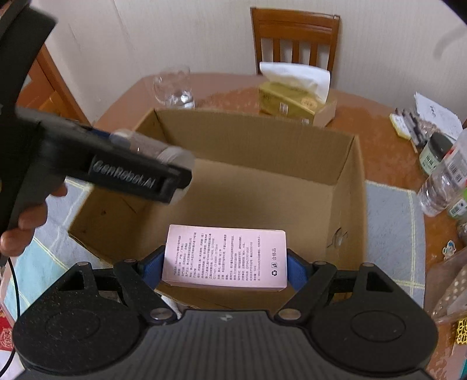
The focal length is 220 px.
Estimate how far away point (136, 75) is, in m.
1.206
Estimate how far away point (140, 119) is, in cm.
46.8
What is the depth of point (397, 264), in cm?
22.6
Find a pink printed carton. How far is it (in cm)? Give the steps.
Pixel: (225, 257)
Endpoints: (164, 254), (287, 261)
Size in pixels = √((287 - 164)² + (261 - 254)²) = 123 px
Actual size ≈ 7.0 cm
Depth = focal length × actual size / size in pixels = 220 × 7.0 / 123 = 12.5 cm
